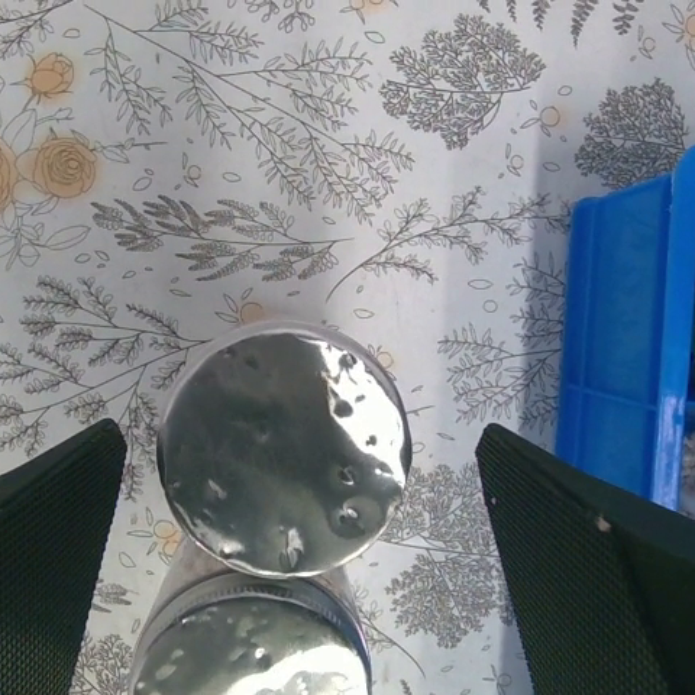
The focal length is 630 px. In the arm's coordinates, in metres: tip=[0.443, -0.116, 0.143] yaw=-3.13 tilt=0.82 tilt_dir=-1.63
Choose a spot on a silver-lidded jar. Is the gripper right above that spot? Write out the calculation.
Silver-lidded jar: pixel (284, 433)
Where the gripper would land: (302, 432)
Error right in the image ≈ -0.005 m
Error up in the image ≈ 0.002 m
Image right, in the arm's axes = (cos(yaw), sin(yaw)) = (cos(-3.13), sin(-3.13)) = (-1.000, -0.012)
Image up, in the arm's axes = (-sin(yaw), cos(yaw)) = (0.012, -1.000)
Move = error right * image right + error up * image up = -0.005 * (-1.000, -0.012) + 0.002 * (0.012, -1.000) = (0.005, -0.002) m
Goal = tip + move = (0.443, -0.116) + (0.005, -0.002) = (0.448, -0.118) m
Length of the move = sqrt(0.005^2 + (-0.002)^2) = 0.005 m
Lined up (within 0.02 m)? 0.005 < 0.02, so yes
